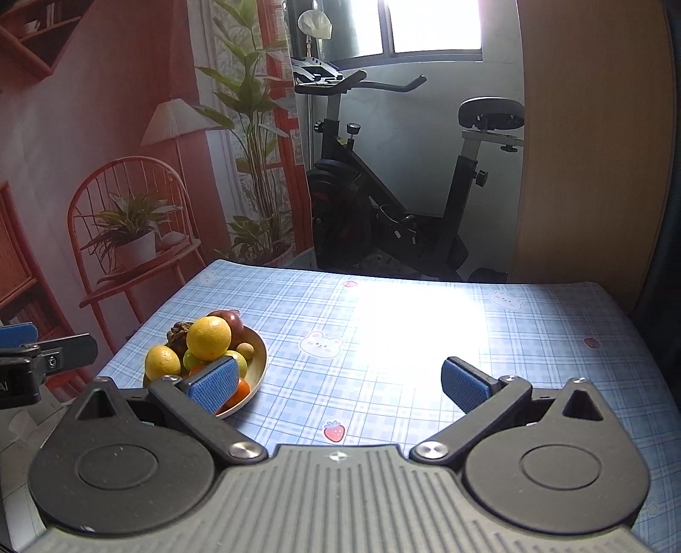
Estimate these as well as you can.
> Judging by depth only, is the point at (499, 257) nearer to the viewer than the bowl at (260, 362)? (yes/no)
no
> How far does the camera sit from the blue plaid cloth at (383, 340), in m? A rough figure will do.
~0.47 m
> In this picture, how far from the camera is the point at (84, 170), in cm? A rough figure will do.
~63 cm
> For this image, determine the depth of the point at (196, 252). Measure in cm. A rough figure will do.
~100 cm
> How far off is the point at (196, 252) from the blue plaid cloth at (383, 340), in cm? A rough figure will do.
~78 cm
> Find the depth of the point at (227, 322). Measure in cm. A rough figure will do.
~44 cm
